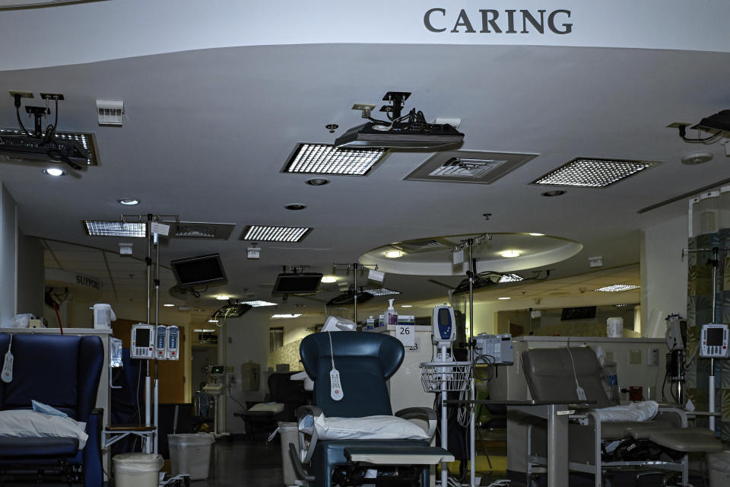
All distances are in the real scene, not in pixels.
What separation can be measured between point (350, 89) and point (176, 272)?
20.1 ft

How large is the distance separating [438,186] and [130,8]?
3465mm

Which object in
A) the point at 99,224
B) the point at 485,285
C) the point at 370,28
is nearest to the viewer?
the point at 370,28

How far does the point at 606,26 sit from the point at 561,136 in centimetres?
154

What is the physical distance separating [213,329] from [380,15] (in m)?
23.5

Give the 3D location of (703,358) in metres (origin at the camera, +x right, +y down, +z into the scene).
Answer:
(3.03, 1.02, 6.61)

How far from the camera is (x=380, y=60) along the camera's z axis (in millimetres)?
4105

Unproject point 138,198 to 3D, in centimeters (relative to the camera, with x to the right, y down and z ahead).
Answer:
(-220, -44, 719)

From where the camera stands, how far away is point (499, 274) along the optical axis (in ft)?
39.1

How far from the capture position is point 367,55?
405 centimetres

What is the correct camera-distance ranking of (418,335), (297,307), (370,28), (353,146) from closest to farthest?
(370,28) < (353,146) < (418,335) < (297,307)

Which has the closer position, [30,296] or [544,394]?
[544,394]

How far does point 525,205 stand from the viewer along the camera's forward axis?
763 cm

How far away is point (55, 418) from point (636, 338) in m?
5.73

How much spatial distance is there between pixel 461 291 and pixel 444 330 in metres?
7.31

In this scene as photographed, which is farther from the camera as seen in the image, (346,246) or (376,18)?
(346,246)

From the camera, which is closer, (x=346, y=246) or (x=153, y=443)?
(x=153, y=443)

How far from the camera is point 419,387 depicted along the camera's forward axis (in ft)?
18.8

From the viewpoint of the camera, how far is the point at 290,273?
452 inches

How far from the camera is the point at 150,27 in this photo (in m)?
4.04

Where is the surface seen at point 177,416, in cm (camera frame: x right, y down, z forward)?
(-210, 194, 827)

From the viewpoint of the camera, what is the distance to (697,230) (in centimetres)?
702

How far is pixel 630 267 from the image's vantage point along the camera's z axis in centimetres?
1187
